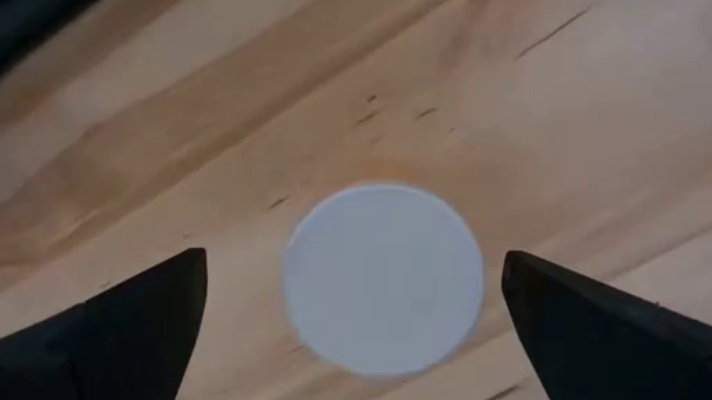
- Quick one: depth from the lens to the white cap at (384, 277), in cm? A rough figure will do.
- 10 centimeters from the camera.
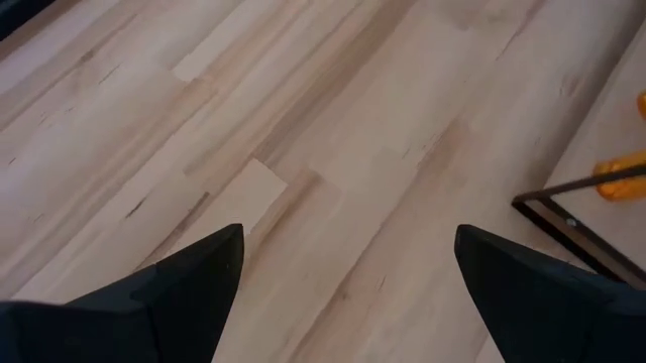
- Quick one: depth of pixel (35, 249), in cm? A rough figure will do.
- 27 centimeters from the camera.
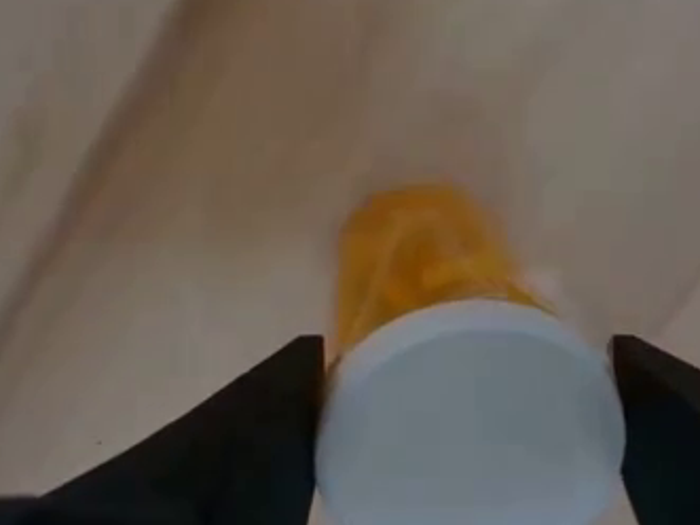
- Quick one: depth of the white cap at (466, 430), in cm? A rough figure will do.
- 9 centimeters from the camera.
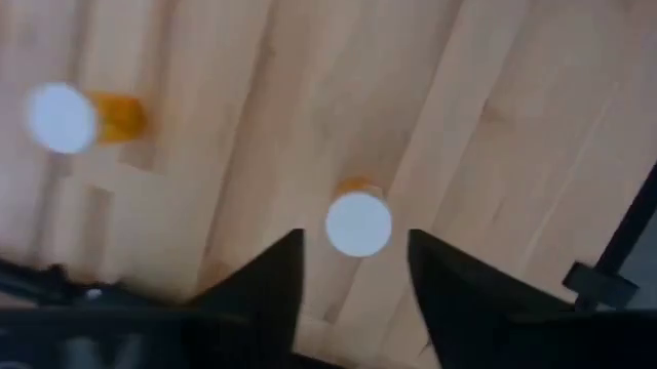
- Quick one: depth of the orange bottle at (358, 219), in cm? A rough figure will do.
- 22 centimeters from the camera.
